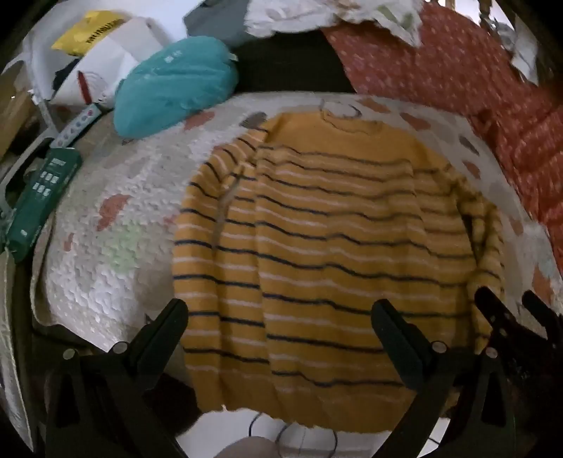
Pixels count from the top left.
- Pick the nearer of point (x=192, y=171) and point (x=404, y=107).
- point (x=192, y=171)
- Tell me: point (x=208, y=221) or point (x=444, y=126), which is nearer the camera?
- point (x=208, y=221)
- Tell me the distance from the camera to point (x=381, y=329).
- around 8.9 centimeters
- Say the depth of point (x=134, y=149).
- around 44.0 centimeters
- I'm wondering how far point (x=404, y=107) is from point (x=444, y=126).
- around 12.7 centimeters
- What distance is point (x=202, y=235) from the camera at?
- around 24.7 centimeters
- Distance, point (x=208, y=221) to point (x=134, y=149)?
- around 39.2 centimeters
